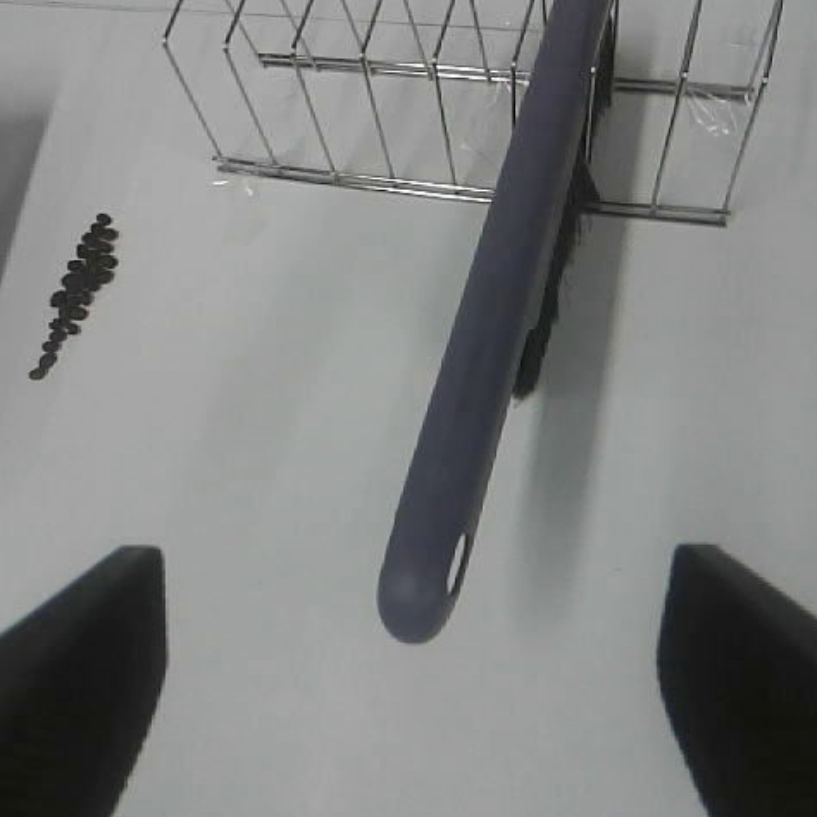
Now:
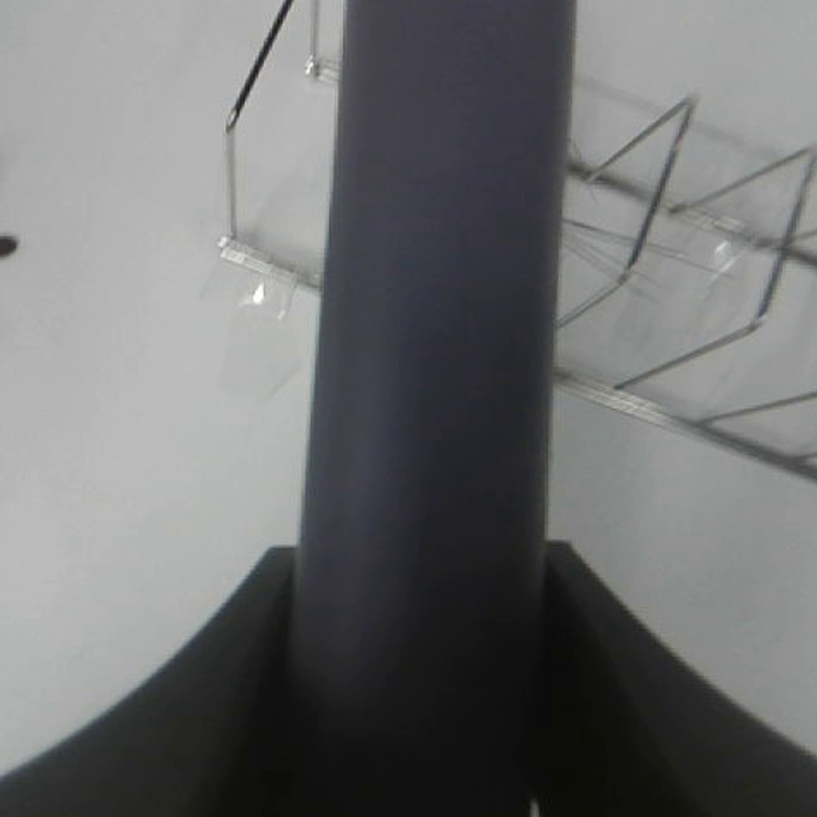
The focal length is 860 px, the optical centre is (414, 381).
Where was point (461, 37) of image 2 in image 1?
out of view
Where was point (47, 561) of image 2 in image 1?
[123, 335]
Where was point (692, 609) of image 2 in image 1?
hidden
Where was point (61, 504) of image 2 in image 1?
[128, 304]
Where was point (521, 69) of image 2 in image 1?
out of view
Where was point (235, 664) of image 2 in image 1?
on the gripper
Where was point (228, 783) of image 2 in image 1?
on the gripper
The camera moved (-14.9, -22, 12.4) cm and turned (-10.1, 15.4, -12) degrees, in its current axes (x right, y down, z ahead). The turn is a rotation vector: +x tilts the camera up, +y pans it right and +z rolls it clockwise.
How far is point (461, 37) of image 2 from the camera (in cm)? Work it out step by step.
Same point in image 1: out of view, so can't triangulate
Estimated depth: about 10.1 cm
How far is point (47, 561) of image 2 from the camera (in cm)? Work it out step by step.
Same point in image 1: (123, 335)
Lens distortion: small
With the camera's turn undone = (123, 335) rotated by (10.1, -15.4, 12) degrees = (-146, 63)
Disparity in y = 63 - 561 = -498 px
Pixels from centre = 63 - 381 = -318 px
Depth = (focal length * move down - pixels from centre * move ahead) / disparity = (860 * (-22) - (-318) * 12.4) / (-498) = (-18920 - (-3943.2)) / (-498) = -14976.8 / (-498) = 30.1 cm
